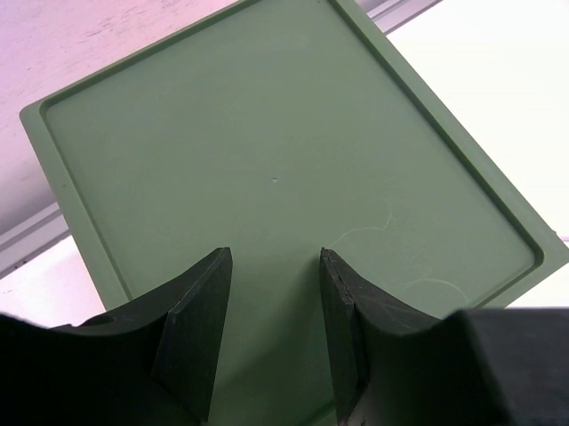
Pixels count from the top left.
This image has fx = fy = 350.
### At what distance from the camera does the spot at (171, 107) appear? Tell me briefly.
It's 0.170 meters away.

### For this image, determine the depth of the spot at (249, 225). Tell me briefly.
About 0.155 meters from the camera.

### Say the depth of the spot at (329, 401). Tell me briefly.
It's 0.136 meters away.

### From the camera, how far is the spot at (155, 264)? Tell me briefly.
Its depth is about 0.151 meters.

